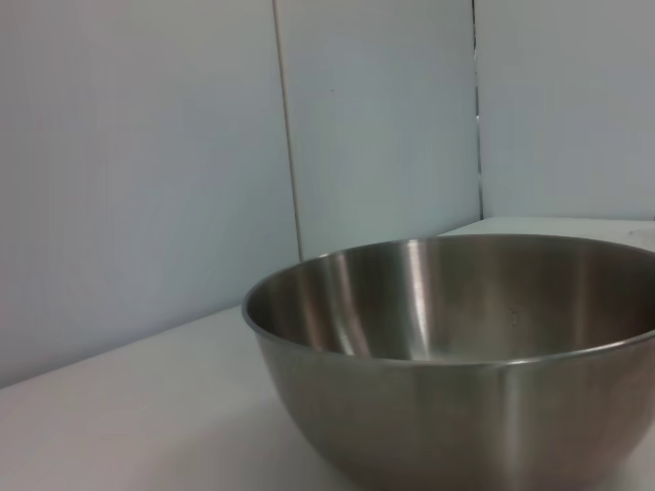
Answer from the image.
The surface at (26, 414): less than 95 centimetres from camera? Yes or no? Yes.
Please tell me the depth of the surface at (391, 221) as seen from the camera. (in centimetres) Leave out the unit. 83.7
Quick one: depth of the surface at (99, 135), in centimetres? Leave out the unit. 53.2
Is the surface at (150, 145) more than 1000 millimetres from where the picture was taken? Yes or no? No.
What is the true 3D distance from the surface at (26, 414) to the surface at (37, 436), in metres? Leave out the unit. 0.041
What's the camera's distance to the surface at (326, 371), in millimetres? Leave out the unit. 240
